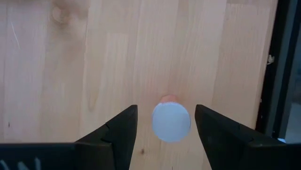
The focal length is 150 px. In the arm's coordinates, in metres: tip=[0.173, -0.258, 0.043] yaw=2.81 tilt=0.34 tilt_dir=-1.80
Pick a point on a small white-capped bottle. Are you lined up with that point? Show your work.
Small white-capped bottle: at (171, 121)
Spot straight below the gripper: (166, 113)
Error right in the picture ≈ 0.004 m
Error up in the picture ≈ -0.004 m
Picture right, in the arm's axes = (cos(yaw), sin(yaw)) = (cos(2.81), sin(2.81)) = (-0.946, 0.326)
Picture up, in the arm's axes = (-sin(yaw), cos(yaw)) = (-0.326, -0.946)
Move = error right · picture right + error up · picture up = 0.004 · (-0.946, 0.326) + (-0.004) · (-0.326, -0.946) = (-0.002, 0.005) m
Target = tip + move = (0.173, -0.258) + (-0.002, 0.005) = (0.171, -0.253) m
Distance to move = √((-0.002)² + 0.005²) = 0.005 m
Lined up (within 0.02 m)? 0.005 < 0.02, so yes
